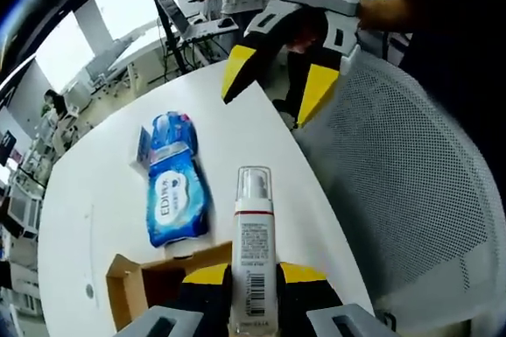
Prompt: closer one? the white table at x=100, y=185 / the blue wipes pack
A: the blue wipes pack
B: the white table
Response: A

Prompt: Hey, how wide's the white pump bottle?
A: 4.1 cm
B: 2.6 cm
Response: B

